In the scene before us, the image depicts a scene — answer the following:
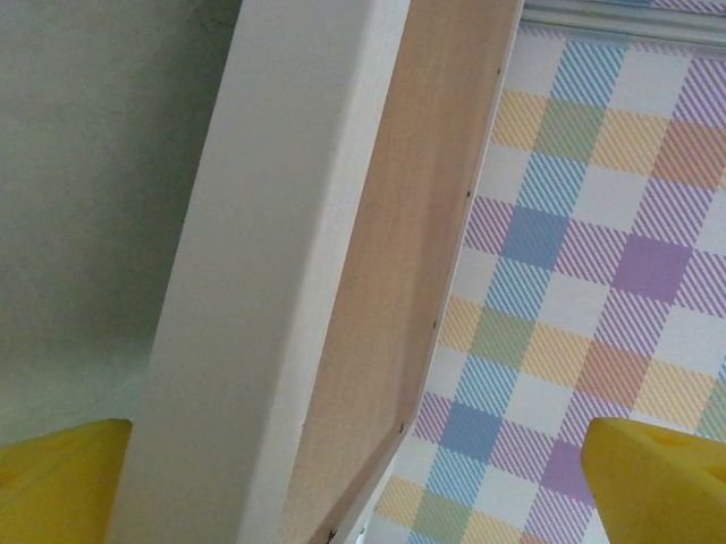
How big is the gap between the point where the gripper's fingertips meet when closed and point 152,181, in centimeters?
7.1

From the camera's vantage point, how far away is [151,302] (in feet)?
0.347

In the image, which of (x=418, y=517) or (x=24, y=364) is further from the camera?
(x=418, y=517)

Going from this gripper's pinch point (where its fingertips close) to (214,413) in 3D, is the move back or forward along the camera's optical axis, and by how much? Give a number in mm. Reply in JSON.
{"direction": "back", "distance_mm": 19}

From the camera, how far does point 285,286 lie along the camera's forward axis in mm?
73

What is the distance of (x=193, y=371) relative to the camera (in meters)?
0.074

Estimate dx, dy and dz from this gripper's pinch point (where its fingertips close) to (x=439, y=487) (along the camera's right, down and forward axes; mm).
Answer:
(148, 349, 699)

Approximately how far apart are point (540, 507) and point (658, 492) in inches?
31.26

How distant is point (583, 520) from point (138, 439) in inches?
33.08

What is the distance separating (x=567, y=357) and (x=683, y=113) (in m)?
0.401

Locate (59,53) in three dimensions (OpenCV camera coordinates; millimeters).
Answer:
(-47, -35, 69)

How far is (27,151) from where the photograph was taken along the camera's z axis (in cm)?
6.9

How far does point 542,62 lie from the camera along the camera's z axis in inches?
27.80

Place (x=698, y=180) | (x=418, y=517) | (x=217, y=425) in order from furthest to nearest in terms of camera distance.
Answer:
1. (x=418, y=517)
2. (x=698, y=180)
3. (x=217, y=425)

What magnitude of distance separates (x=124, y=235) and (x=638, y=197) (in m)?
0.758

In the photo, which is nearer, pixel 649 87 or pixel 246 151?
pixel 246 151

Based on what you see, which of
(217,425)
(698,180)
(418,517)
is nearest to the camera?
(217,425)

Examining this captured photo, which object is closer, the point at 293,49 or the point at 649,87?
the point at 293,49

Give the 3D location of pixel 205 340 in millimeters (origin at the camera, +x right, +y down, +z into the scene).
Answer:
(-25, 11, 74)

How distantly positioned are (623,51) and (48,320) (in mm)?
822

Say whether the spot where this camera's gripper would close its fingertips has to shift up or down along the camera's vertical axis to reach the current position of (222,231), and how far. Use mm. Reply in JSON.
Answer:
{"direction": "up", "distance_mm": 42}

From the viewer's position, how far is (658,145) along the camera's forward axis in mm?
659

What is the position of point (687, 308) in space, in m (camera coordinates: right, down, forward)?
(0.494, 0.053, 0.657)

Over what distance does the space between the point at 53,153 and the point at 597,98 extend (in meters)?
0.784

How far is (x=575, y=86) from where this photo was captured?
0.692 m

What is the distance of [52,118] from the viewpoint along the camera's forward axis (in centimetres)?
7.1

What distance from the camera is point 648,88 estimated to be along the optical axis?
2.163 ft
